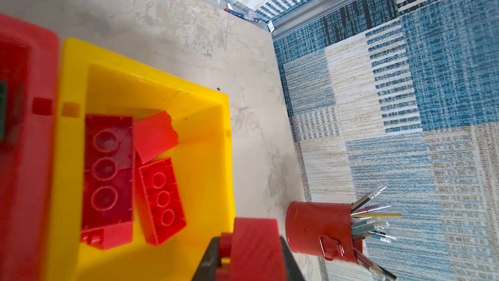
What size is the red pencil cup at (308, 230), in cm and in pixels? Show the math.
Actual size ≈ 11.3 cm
Opposite edges: (285, 230), (350, 232)
Size in pixels = √((350 − 285)² + (232 − 230)²) = 65 px
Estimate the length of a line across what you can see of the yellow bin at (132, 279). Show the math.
Actual size ≈ 11.6 cm
Opposite edges: (53, 177), (232, 192)
Size in pixels = √((232 − 53)² + (192 − 177)²) = 180 px
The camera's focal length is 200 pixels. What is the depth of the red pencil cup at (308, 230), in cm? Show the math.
Depth = focal length × actual size ÷ size in pixels = 200 × 11.3 ÷ 65 = 34.8 cm
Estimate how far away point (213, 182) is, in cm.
18.3
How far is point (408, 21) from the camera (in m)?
0.39
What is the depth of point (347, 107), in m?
0.48
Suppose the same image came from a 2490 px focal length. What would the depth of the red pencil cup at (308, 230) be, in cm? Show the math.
Depth = focal length × actual size ÷ size in pixels = 2490 × 11.3 ÷ 65 = 432.9 cm
